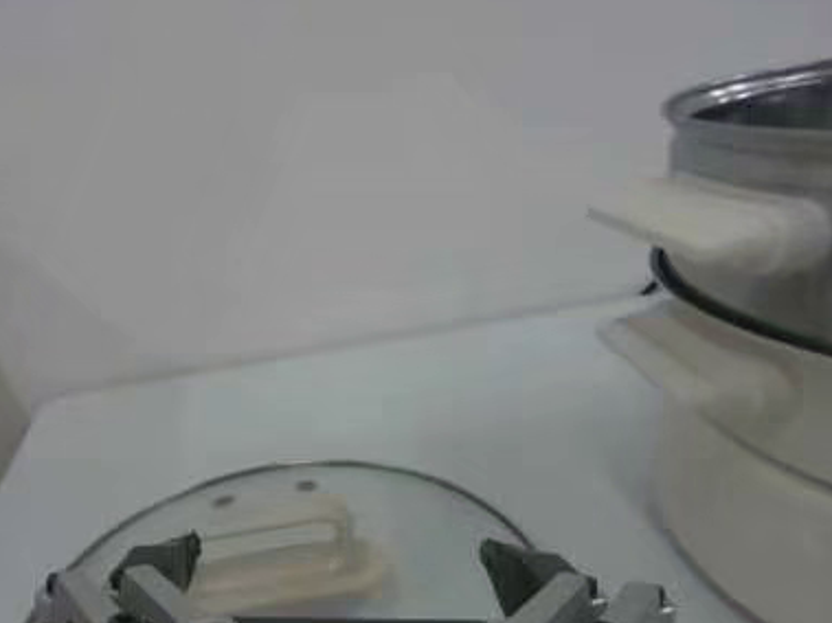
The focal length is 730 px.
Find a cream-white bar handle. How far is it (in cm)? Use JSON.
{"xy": [723, 227], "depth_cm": 24.4}
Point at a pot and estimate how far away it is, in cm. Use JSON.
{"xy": [826, 218], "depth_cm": 23.5}
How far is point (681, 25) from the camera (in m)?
0.588
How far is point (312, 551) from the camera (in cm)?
35.5
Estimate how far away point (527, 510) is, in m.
0.430
